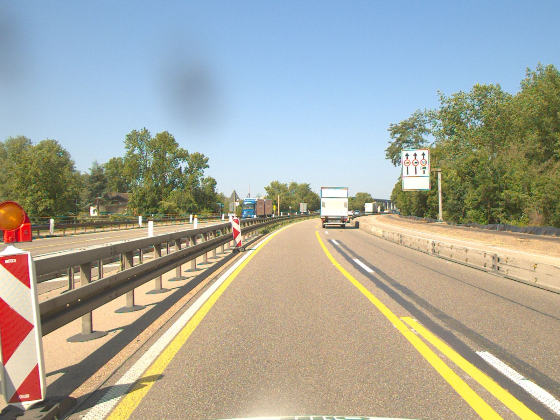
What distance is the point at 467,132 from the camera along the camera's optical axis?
200 feet

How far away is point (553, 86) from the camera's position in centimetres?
7495

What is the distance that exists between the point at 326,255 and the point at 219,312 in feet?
36.3

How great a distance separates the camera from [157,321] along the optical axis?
7778 mm

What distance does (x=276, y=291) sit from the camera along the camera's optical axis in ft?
34.7

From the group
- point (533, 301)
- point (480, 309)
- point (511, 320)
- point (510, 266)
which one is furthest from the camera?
point (510, 266)

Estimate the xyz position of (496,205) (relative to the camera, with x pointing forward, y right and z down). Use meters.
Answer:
(47.82, 18.53, -0.36)

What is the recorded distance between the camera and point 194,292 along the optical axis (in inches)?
413

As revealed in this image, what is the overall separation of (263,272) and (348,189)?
34.2 m

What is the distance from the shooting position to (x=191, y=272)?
1458cm

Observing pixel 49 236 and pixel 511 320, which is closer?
pixel 511 320

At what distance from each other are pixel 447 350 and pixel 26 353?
13.8ft

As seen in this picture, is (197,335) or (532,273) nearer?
(197,335)

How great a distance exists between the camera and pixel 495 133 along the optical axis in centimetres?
6179

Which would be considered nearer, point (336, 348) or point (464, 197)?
point (336, 348)

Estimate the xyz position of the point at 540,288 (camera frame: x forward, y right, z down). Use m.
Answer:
(11.10, 5.17, 1.49)

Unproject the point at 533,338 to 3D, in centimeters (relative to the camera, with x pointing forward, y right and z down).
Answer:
(680, 308, 149)

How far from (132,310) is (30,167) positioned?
4852cm

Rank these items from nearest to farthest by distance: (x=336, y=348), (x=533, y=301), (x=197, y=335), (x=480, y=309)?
(x=336, y=348) → (x=197, y=335) → (x=480, y=309) → (x=533, y=301)

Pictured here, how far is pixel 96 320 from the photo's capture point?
28.1 feet

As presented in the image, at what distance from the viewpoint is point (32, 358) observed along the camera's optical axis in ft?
13.5

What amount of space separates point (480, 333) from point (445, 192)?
5647 cm

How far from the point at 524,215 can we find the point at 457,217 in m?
20.0
